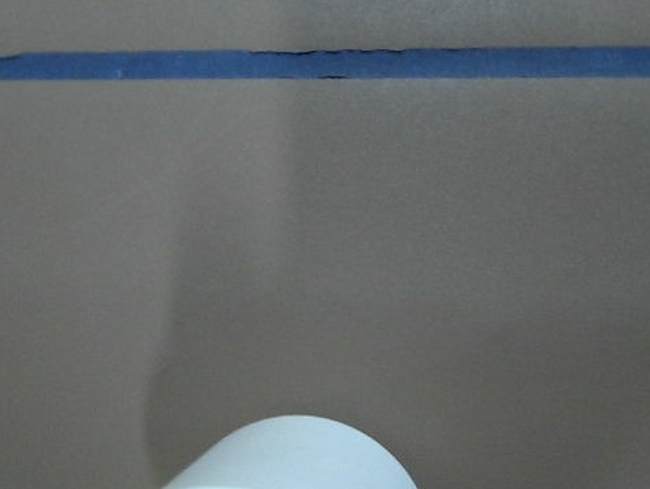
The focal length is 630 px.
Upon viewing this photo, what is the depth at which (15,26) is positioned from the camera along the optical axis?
23.8cm

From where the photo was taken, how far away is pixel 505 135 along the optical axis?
210 mm

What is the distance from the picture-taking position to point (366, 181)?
21.6 centimetres

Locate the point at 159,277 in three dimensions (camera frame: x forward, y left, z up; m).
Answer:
(0.227, 0.059, -0.012)

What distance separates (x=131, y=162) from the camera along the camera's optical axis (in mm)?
229

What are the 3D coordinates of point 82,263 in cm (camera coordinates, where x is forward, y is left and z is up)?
(23.1, 8.8, -0.7)

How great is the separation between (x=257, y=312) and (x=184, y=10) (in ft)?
0.361

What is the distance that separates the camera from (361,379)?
21.5 centimetres

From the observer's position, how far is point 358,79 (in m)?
0.218

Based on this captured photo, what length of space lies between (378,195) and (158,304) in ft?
0.286

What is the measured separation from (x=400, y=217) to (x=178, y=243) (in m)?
0.079

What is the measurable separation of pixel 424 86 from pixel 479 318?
0.081 metres

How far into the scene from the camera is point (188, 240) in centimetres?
22.5

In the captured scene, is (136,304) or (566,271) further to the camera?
(136,304)

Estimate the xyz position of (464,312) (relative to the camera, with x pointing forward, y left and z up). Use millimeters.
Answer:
(210, -47, -23)

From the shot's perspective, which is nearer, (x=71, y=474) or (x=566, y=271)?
(x=566, y=271)

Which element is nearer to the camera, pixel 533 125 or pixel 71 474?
pixel 533 125

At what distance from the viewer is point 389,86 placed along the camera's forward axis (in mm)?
216

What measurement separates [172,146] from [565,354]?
15.3 centimetres

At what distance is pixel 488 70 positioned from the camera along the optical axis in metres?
0.211

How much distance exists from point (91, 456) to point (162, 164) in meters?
0.109
